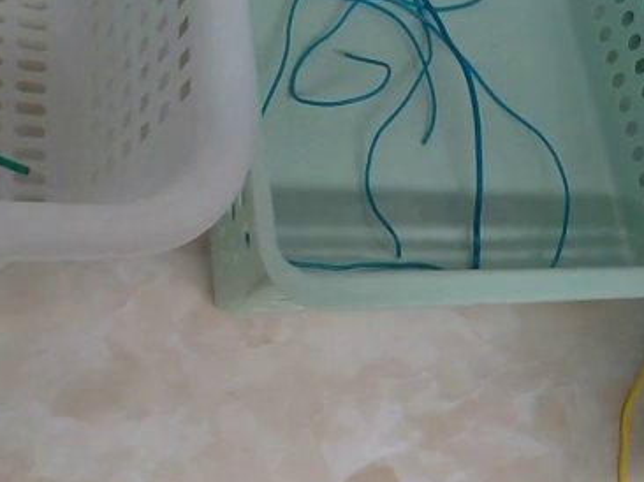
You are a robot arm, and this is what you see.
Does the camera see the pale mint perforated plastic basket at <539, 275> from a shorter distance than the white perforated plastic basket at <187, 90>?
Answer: No.
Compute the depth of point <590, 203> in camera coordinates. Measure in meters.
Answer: Approximately 0.377 m.
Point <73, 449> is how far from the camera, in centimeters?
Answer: Approximately 23.6 cm.
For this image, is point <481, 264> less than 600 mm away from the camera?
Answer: Yes.
